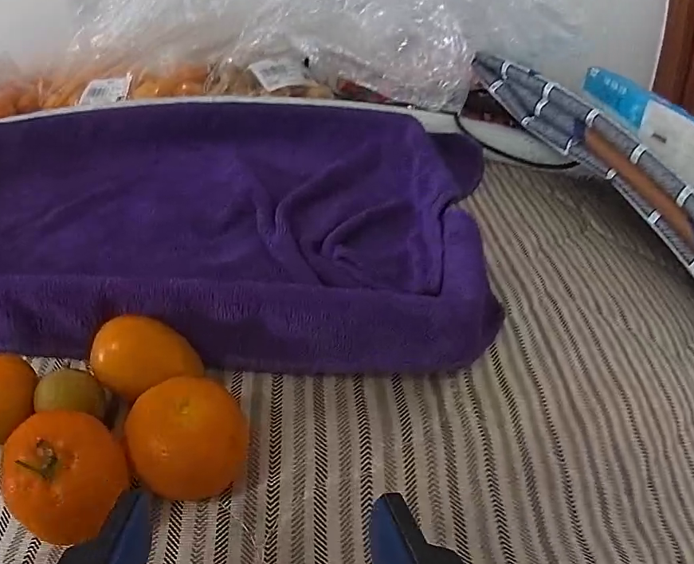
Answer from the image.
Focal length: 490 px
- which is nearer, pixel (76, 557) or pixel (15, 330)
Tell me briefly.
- Pixel (76, 557) sits closer.
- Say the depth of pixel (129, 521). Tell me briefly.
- Maybe 8.6 centimeters.
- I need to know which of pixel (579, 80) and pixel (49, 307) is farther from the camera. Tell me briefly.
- Pixel (579, 80) is deeper.
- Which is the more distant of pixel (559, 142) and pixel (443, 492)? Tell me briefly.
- The more distant is pixel (559, 142).
